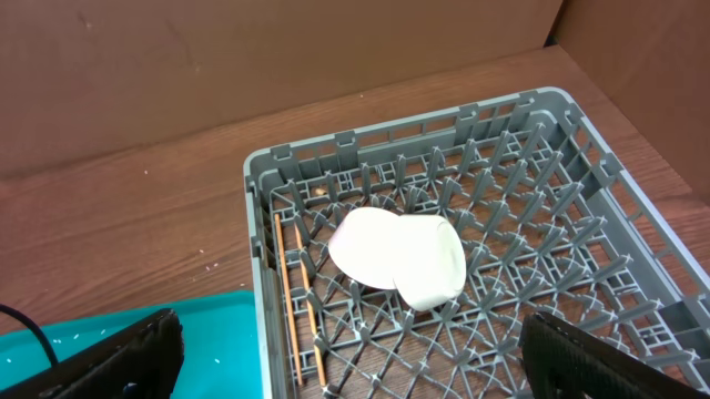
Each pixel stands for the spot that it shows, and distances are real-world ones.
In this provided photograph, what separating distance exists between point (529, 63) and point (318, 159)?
1.570ft

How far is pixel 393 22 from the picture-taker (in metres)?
0.595

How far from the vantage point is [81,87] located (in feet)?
1.807

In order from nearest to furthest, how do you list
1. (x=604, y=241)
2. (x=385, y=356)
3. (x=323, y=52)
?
(x=385, y=356) → (x=604, y=241) → (x=323, y=52)

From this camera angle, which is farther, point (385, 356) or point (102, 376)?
point (385, 356)

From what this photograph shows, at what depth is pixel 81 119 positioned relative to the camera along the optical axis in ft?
1.971

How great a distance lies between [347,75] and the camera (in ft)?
2.182

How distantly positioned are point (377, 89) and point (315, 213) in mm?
300

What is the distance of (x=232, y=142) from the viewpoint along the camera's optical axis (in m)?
0.667

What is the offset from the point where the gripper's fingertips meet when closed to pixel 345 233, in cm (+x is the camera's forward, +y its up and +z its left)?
(34.1, -0.8, 0.7)

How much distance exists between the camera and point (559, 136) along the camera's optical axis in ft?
1.801

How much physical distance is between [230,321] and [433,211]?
33.1cm

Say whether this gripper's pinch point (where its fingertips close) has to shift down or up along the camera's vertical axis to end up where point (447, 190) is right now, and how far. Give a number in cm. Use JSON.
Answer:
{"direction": "up", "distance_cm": 4.6}

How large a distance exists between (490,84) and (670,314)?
45.6 centimetres

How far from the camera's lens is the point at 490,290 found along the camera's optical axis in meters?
0.439

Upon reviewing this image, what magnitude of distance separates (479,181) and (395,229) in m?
0.185

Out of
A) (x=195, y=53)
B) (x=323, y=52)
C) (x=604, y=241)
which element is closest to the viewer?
(x=604, y=241)

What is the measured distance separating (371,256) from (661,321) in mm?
356

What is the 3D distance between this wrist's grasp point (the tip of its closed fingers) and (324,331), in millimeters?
401

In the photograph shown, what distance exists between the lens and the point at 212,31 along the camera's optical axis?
1.742ft

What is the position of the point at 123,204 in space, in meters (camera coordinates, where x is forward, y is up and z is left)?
(0.615, -0.011, 0.392)

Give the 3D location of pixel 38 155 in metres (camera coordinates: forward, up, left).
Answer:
(0.642, 0.076, 0.565)

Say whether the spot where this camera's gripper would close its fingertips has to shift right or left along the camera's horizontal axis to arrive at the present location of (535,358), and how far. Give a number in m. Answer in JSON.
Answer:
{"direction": "right", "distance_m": 0.046}

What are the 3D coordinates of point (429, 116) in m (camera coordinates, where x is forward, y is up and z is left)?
(0.522, 0.118, -0.113)

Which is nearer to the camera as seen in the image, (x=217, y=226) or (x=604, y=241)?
(x=604, y=241)

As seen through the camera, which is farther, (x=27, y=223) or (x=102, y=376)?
(x=27, y=223)

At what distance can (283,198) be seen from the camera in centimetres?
55.8
